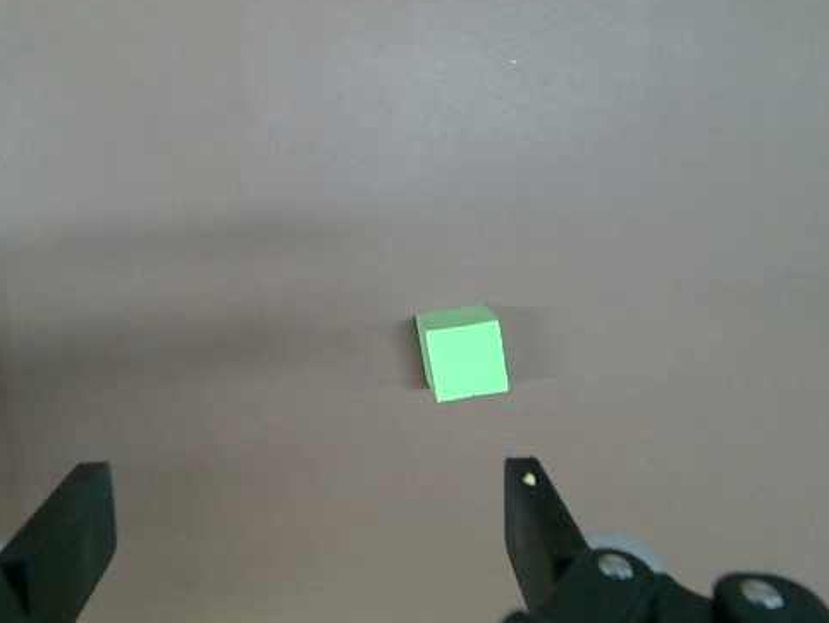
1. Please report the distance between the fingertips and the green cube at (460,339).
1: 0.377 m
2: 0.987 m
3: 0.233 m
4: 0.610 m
1
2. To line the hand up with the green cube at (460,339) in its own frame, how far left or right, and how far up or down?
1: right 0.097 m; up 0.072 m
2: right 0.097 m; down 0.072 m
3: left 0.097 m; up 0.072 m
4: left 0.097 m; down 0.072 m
2
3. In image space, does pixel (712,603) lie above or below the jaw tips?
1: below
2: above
1
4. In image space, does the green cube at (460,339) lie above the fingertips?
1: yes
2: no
1
